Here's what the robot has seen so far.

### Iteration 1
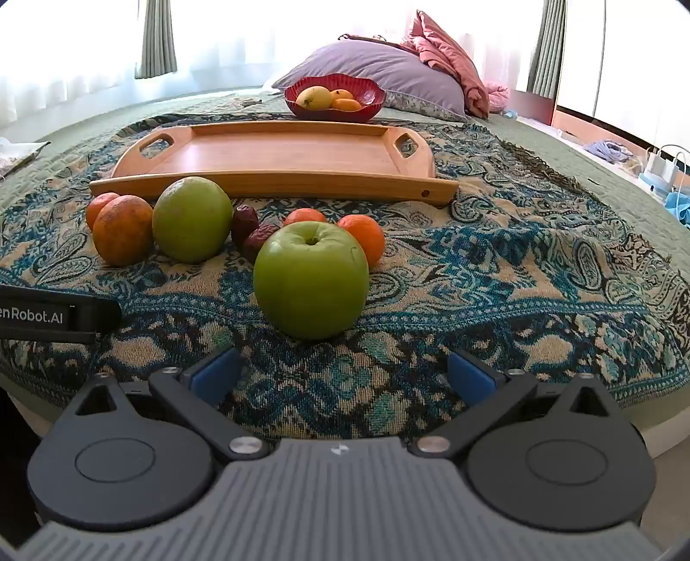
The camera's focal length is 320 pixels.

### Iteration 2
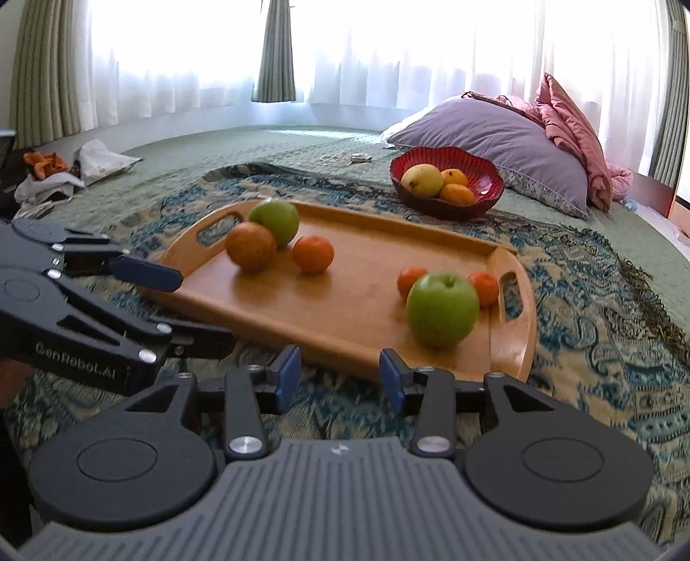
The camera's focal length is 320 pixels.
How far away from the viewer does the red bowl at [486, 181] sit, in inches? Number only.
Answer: 22
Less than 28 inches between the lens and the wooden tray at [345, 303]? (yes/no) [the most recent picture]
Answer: yes
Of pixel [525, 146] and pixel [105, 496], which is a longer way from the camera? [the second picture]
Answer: pixel [525, 146]
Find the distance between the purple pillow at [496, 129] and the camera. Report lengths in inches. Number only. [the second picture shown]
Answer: 32
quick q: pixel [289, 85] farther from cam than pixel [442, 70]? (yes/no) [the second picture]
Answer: yes
